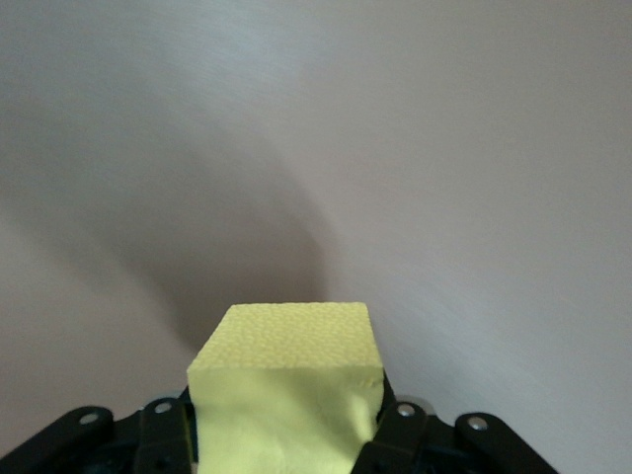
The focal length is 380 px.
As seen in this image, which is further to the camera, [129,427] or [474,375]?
[474,375]

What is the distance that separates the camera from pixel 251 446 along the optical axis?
0.388 feet

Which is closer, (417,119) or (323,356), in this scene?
(323,356)

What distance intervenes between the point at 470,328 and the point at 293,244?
0.362 feet

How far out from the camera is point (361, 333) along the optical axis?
0.137m

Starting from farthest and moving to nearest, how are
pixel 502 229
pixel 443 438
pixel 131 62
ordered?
pixel 502 229 → pixel 131 62 → pixel 443 438

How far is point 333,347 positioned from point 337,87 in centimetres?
12.9

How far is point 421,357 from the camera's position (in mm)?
217

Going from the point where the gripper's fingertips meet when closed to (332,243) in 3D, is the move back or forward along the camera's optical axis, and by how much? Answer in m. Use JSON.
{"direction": "forward", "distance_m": 0.039}

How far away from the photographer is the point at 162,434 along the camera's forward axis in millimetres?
96

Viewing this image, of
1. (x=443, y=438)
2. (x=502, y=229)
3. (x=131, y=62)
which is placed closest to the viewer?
(x=443, y=438)

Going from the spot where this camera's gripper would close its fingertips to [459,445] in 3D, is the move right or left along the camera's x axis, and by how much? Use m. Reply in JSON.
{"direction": "right", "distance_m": 0.049}

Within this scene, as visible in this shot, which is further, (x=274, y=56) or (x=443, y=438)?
(x=274, y=56)

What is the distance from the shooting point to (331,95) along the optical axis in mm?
191

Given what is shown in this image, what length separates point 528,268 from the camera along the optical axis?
21.1 centimetres

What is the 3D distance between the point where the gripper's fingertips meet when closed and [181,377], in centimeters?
8.3

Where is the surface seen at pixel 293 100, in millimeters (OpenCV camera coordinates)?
(-13, -70, 191)

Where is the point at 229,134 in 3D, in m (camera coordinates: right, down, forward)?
(-0.045, -0.053, 0.192)

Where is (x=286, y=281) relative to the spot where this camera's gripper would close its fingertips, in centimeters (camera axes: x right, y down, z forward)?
(-0.7, -4.0, 4.1)

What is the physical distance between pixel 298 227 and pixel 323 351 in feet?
0.293

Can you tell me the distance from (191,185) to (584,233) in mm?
213

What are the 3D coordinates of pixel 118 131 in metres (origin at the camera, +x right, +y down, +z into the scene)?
(-0.100, -0.054, 0.189)

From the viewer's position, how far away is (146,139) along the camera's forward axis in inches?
7.50

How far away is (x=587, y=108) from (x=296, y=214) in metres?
0.162

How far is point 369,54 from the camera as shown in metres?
0.189

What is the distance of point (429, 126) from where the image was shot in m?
0.196

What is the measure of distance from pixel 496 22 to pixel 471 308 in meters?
0.149
